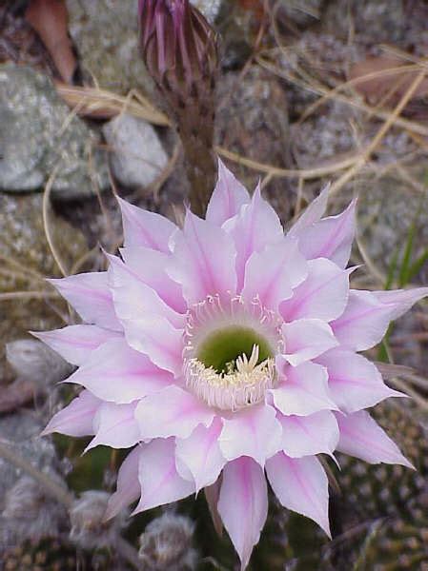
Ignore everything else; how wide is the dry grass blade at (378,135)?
3 mm

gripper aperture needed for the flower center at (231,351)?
30 mm

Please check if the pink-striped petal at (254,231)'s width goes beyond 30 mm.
nope

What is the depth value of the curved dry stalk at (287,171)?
438 mm

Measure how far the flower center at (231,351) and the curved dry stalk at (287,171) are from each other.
130 mm

